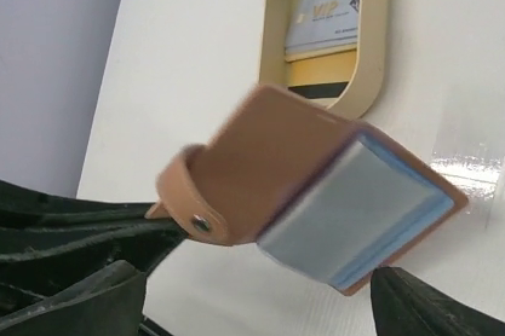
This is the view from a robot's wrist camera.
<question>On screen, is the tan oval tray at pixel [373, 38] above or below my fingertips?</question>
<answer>above</answer>
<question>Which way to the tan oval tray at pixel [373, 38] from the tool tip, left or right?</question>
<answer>right</answer>
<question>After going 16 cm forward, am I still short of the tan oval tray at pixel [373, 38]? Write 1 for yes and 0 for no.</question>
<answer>1</answer>
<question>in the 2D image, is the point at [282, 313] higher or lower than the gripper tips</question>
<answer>lower</answer>
